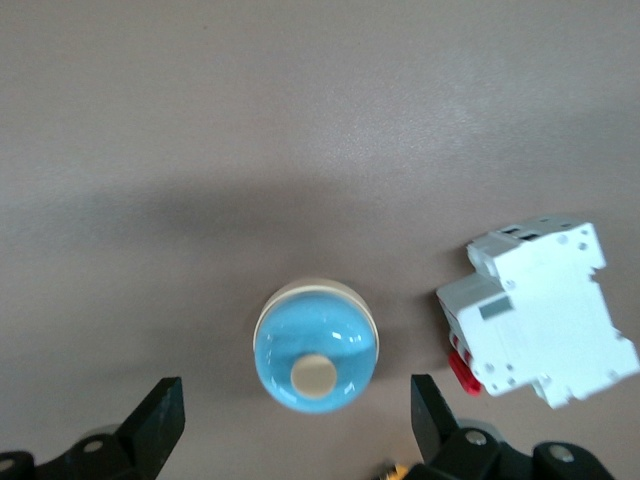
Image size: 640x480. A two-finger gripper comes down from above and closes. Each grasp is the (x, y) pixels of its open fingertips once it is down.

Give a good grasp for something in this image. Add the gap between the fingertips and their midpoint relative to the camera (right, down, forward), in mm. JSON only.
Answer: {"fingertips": [[233, 330], [396, 342]], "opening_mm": 83, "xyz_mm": [-4, 48, 195]}

